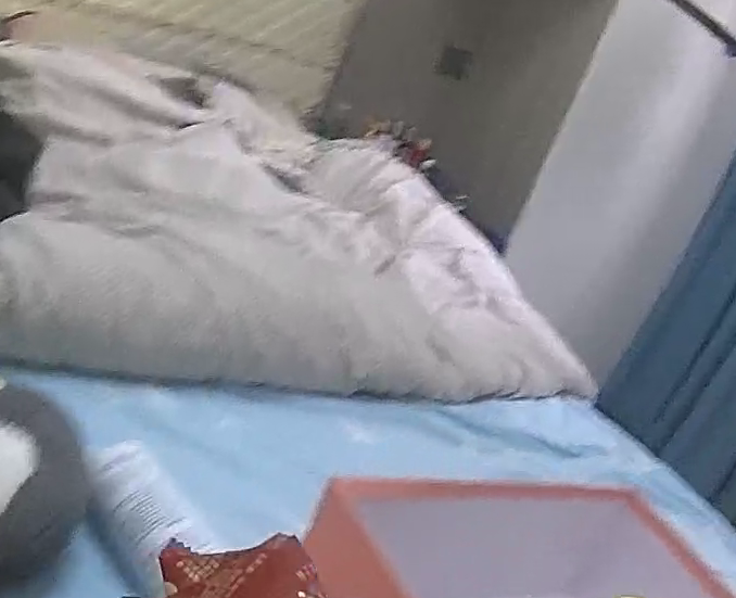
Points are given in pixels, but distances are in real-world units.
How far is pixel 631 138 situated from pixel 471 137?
17.87 inches

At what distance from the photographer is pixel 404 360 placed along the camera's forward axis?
0.860 meters

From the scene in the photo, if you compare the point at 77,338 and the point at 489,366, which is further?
the point at 489,366

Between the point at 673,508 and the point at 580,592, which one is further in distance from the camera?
the point at 673,508

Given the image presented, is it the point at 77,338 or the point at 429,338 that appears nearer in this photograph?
the point at 77,338

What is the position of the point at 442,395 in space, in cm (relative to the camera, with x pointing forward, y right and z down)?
(90.5, 8.3, 10.6)

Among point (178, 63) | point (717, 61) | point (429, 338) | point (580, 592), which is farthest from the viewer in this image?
point (717, 61)

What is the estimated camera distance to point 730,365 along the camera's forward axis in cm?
230.2

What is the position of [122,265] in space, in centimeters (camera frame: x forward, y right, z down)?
(69.1, -21.3, -3.3)

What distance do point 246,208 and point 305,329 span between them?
29.0 cm

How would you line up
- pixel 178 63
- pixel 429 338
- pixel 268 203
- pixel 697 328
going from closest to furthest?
pixel 429 338 < pixel 268 203 < pixel 178 63 < pixel 697 328

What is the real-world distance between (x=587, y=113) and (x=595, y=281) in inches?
21.92

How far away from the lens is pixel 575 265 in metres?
2.310

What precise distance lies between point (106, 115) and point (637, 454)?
0.865 metres

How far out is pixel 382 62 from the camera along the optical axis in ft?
7.233

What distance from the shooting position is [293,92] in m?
2.097

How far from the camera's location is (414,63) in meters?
2.251

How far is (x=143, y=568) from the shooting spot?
47.5 centimetres

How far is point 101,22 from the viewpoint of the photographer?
1777 millimetres

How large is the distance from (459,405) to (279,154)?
63.4cm

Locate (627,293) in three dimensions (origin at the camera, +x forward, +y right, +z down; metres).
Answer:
(2.489, 0.821, -0.037)

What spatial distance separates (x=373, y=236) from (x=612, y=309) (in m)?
1.508

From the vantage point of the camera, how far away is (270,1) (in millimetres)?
1960
